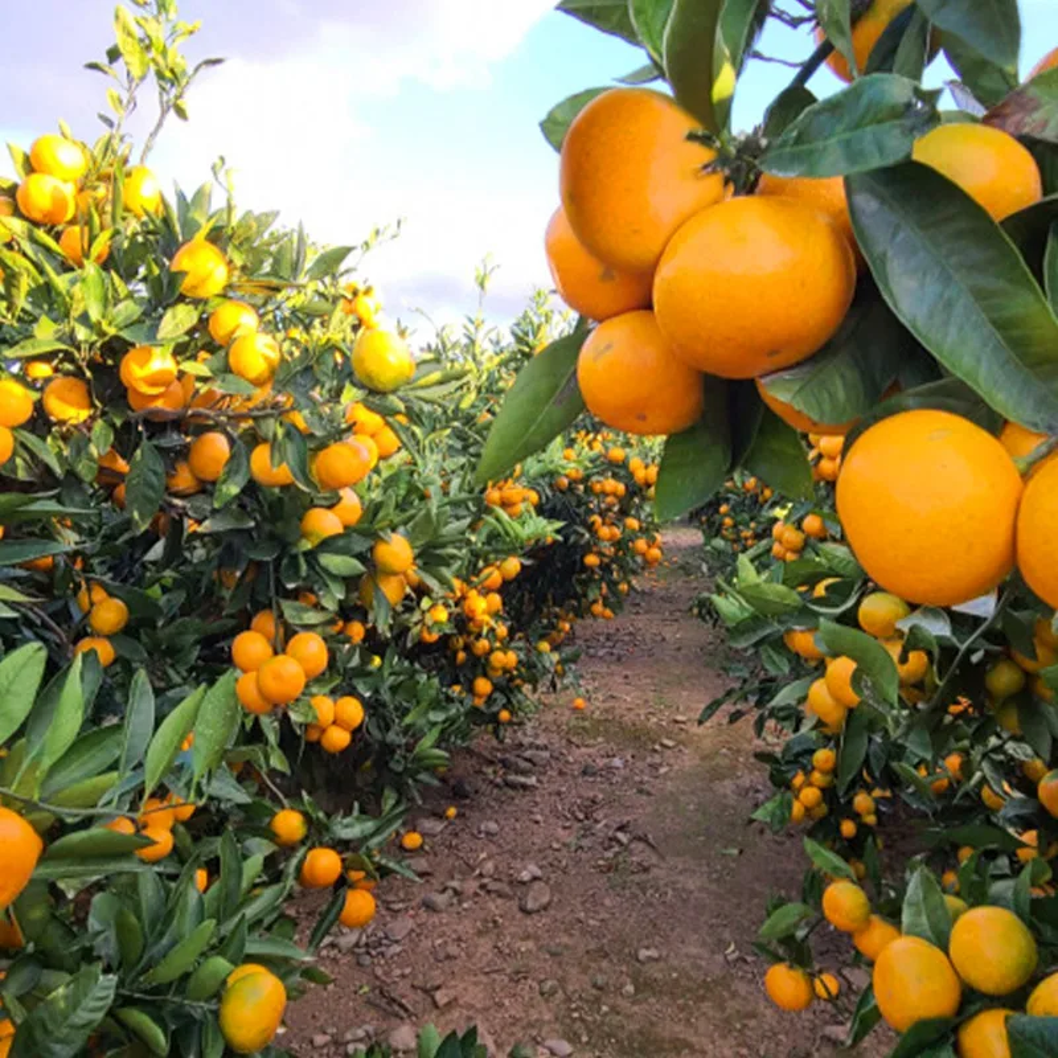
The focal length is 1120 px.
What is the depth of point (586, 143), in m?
0.383
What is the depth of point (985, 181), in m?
0.363
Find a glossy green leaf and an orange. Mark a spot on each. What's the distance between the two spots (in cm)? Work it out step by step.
Glossy green leaf: pixel (854, 128), depth ≈ 34.0 cm
Orange: pixel (754, 286), depth ≈ 34.9 cm
Gap across the image ≈ 5.4 cm
Depth gap = 34.9 - 34.0 = 0.9 cm
Total distance = √(gap across the image² + depth gap²) = √(5.4² + 0.9²) = 5.5 cm
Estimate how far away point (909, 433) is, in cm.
35.7
